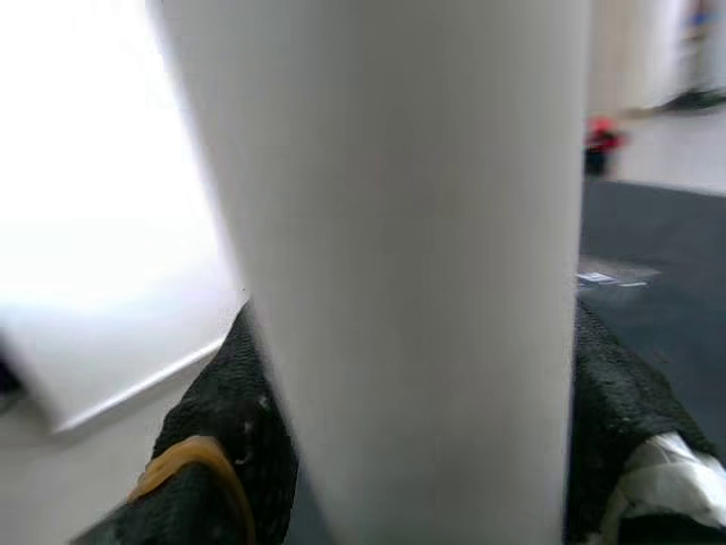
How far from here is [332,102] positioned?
1.88 inches

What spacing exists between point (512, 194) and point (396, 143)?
1.5 centimetres

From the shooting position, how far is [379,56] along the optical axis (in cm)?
4.5

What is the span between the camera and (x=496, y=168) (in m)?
0.05

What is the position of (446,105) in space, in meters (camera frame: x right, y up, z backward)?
(0.008, 0.017, -0.048)

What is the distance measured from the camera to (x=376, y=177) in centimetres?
5.0

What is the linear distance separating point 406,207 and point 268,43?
0.074ft

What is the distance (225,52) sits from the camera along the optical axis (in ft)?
0.16

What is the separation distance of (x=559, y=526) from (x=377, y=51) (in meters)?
0.07

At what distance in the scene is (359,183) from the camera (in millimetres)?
51

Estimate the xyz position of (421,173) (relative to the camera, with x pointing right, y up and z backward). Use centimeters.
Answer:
(0.6, 1.0, -5.0)

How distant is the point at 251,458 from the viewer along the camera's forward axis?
6.0cm

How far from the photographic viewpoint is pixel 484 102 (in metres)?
0.05

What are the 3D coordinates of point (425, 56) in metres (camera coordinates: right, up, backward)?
(0.006, 0.021, -0.045)

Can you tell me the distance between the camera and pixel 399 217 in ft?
0.17

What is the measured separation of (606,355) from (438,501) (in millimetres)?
30
